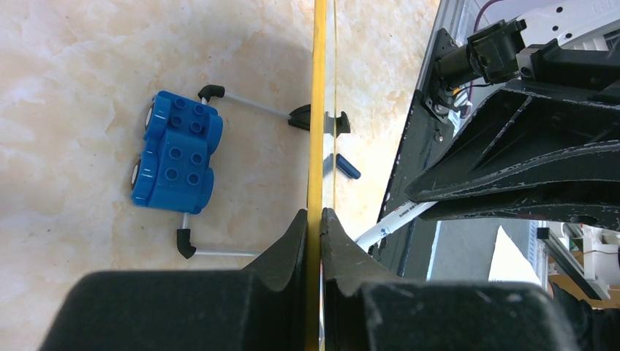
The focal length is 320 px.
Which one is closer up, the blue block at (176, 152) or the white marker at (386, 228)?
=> The white marker is nearer.
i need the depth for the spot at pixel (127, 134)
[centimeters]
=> 25.0 cm, roughly.
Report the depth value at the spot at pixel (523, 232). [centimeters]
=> 70.4 cm or so.
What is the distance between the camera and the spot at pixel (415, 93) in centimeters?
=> Estimated at 52.5 cm.
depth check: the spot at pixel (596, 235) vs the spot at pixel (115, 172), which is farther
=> The spot at pixel (596, 235) is further.
